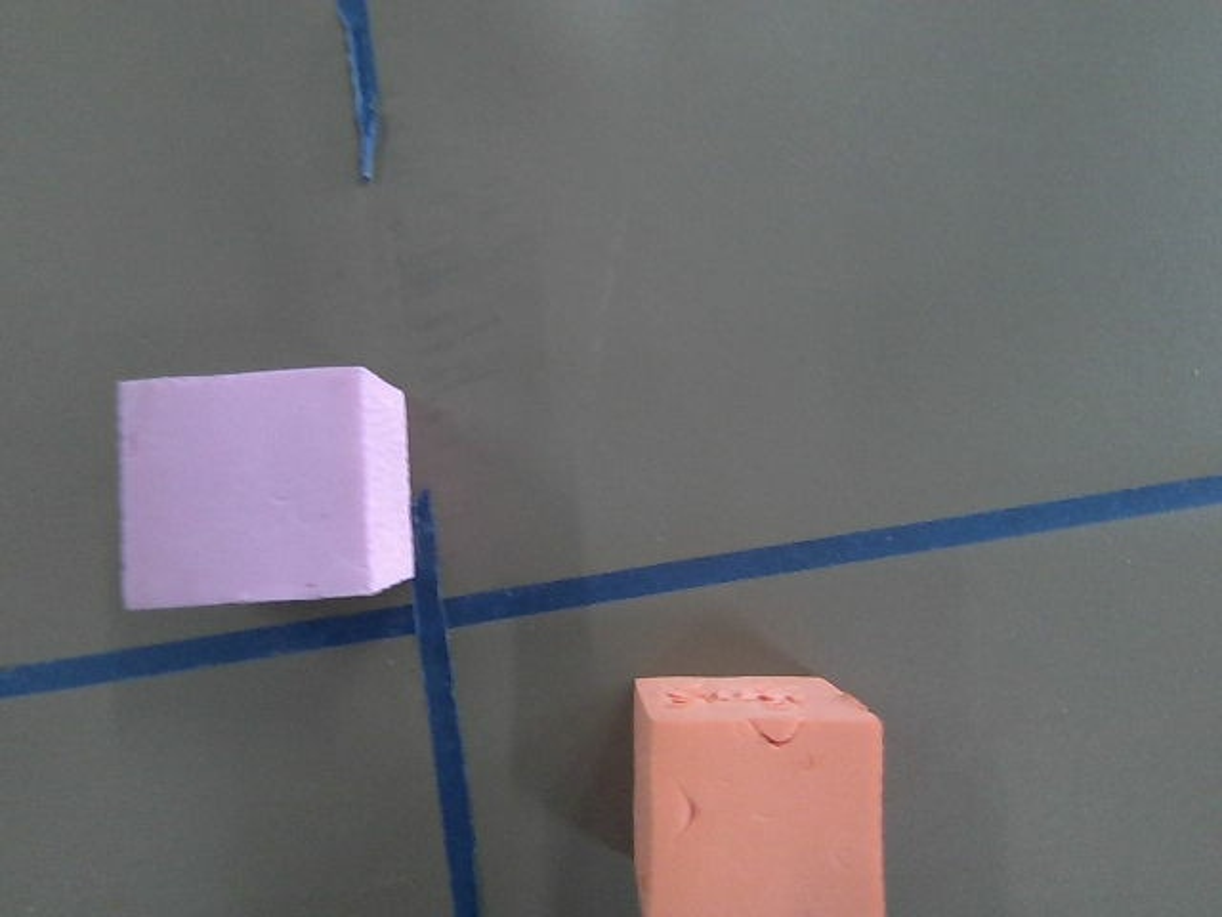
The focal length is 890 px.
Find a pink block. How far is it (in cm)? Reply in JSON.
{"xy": [264, 491], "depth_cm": 23.8}
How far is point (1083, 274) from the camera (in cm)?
31.6
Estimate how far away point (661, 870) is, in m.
0.228
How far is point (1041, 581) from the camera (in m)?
0.310
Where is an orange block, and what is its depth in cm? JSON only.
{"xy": [757, 803], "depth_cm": 23.1}
